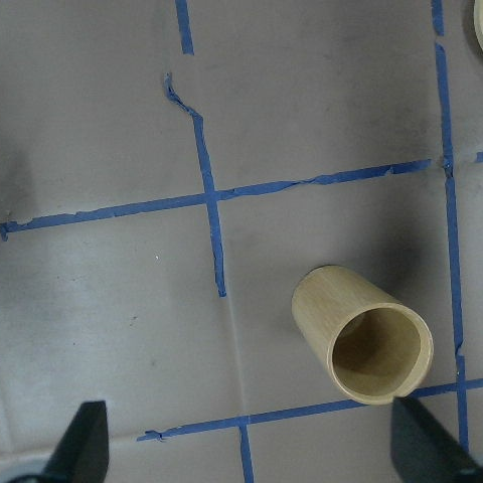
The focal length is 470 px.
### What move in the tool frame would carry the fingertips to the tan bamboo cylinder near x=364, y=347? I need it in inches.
right 5.1 / down 2.6 / forward 10.7

